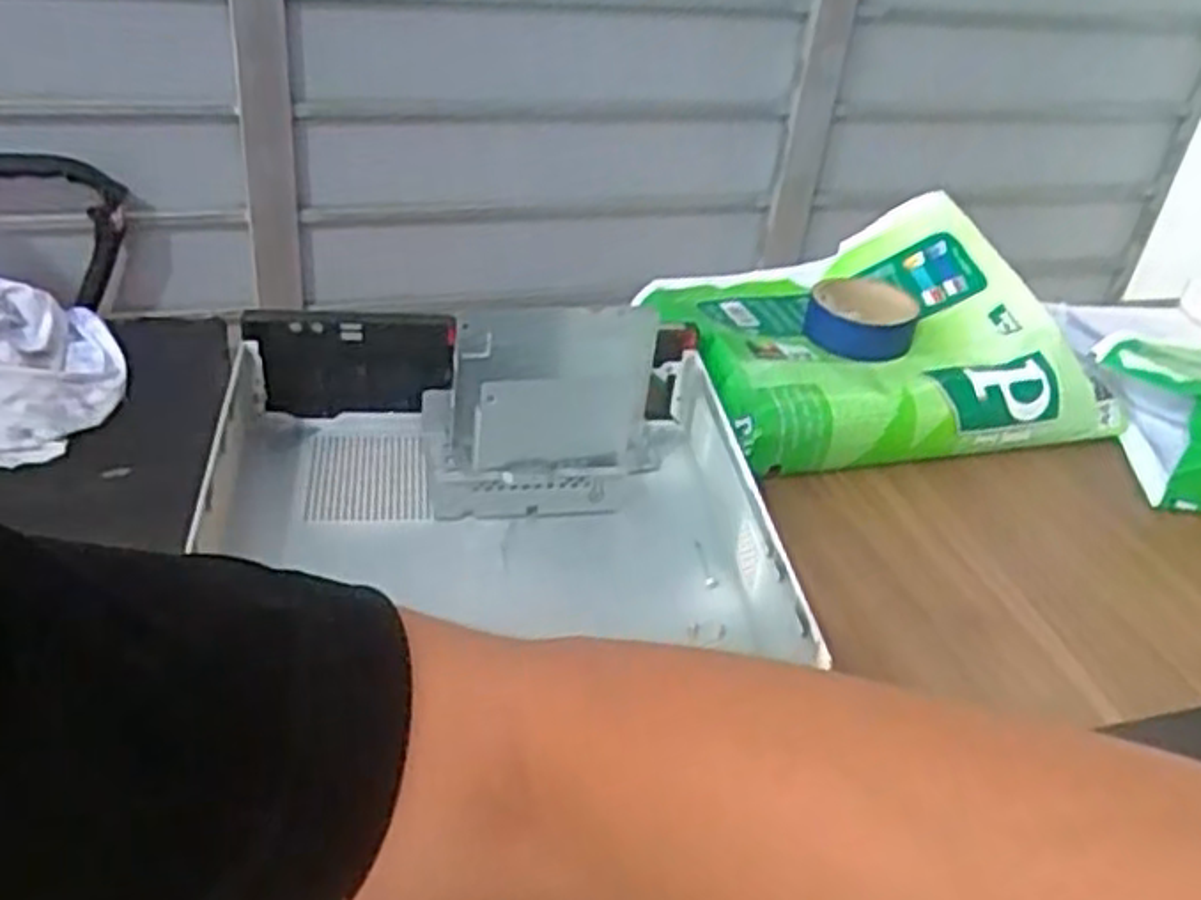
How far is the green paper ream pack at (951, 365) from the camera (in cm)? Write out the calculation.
Edge pixels: (633, 300), (1117, 433)
Real size ≈ 40.7 cm
Size in pixels = √((1117 - 633)² + (433 - 300)²) = 502 px
Focal length ≈ 1050 px
Depth = focal length · real size / size in pixels = 1050 · 40.7 / 502 = 85.1 cm
